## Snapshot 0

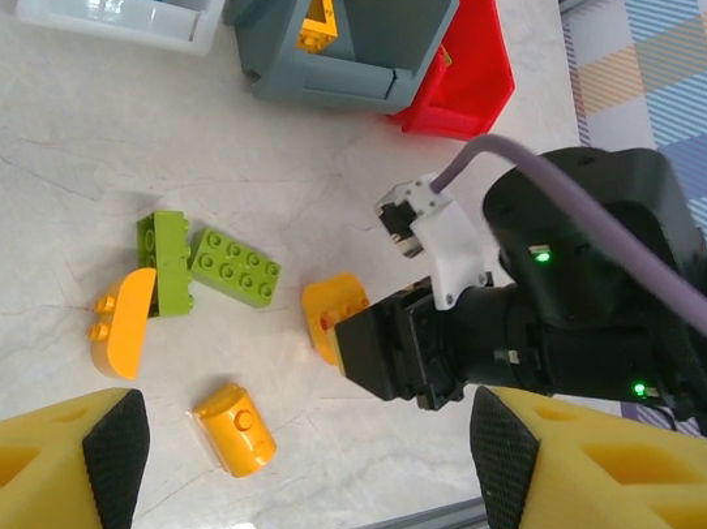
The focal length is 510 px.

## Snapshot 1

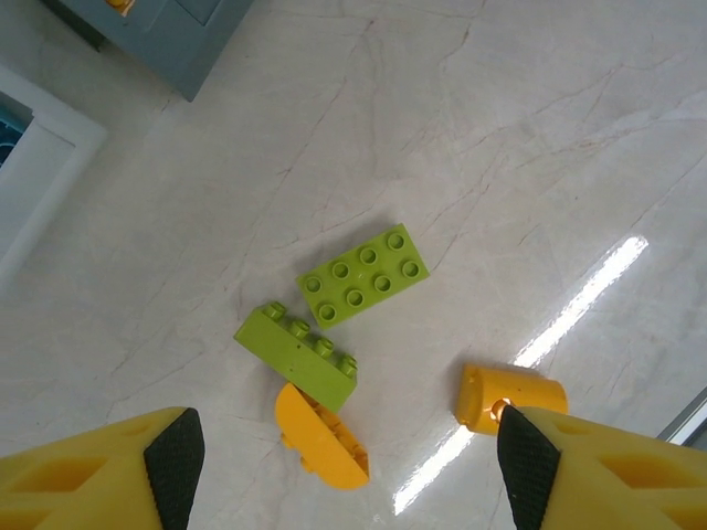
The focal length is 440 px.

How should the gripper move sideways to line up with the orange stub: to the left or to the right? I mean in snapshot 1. right
